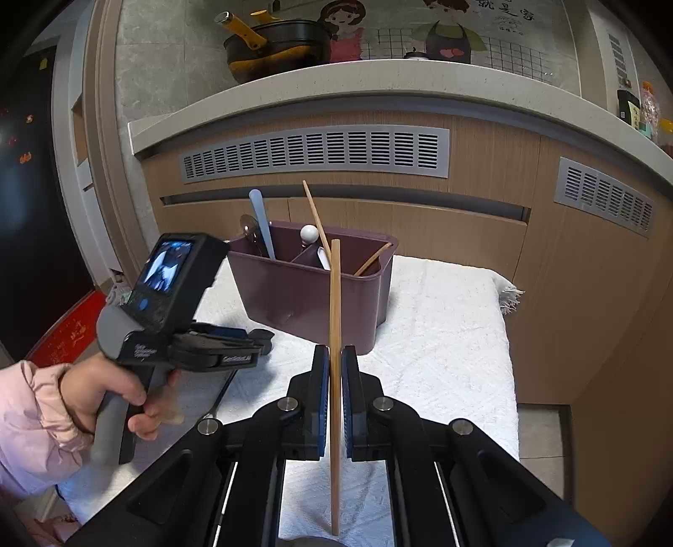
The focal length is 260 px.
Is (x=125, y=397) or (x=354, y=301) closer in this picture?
(x=125, y=397)

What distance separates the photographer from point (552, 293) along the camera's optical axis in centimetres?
37.1

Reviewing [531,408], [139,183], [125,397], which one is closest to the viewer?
[125,397]

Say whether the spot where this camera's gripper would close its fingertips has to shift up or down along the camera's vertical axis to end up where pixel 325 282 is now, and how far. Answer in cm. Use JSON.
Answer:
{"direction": "up", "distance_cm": 4.0}

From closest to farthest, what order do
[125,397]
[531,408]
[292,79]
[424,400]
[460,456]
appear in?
[460,456] < [125,397] < [424,400] < [292,79] < [531,408]

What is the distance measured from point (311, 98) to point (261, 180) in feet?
0.63

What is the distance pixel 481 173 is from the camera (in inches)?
12.84

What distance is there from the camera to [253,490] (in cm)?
4.3

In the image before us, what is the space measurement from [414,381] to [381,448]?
0.19 meters

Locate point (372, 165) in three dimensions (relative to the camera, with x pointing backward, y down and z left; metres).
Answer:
(-0.384, -0.193, -0.060)

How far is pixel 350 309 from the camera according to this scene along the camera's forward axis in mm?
242

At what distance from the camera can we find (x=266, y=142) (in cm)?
41.5

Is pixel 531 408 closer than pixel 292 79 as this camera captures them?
No

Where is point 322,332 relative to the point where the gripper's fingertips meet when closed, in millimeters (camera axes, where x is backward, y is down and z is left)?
(-149, 14, 15)

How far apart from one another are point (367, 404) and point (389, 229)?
39.1cm

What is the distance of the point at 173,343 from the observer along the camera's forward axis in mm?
149

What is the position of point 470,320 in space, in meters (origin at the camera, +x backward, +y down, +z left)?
(-0.304, 0.045, -0.176)

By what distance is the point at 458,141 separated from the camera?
0.31 m

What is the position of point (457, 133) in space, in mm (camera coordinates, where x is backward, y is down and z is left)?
(-307, -227, -182)

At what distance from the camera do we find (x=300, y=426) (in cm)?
7.3

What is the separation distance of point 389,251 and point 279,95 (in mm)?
325

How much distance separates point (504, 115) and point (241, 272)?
0.43 metres

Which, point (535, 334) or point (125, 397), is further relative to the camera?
point (535, 334)

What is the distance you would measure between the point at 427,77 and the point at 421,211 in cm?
22.0

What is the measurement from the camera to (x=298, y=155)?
0.41 m

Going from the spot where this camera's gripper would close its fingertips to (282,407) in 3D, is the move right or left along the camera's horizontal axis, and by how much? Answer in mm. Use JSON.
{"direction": "left", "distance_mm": 19}

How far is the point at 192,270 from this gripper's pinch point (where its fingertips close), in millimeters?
116
